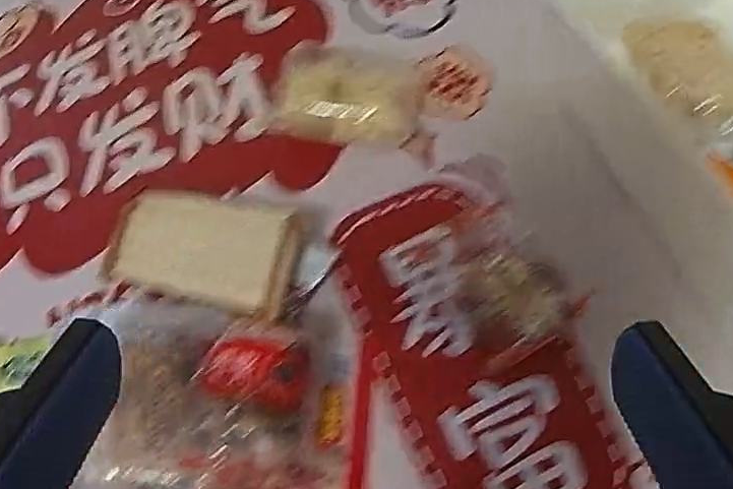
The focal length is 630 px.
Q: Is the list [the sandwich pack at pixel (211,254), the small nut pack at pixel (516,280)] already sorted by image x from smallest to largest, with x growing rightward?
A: yes
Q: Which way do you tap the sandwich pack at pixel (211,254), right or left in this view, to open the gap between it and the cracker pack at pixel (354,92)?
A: left
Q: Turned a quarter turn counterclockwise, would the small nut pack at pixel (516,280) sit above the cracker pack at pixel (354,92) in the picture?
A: yes
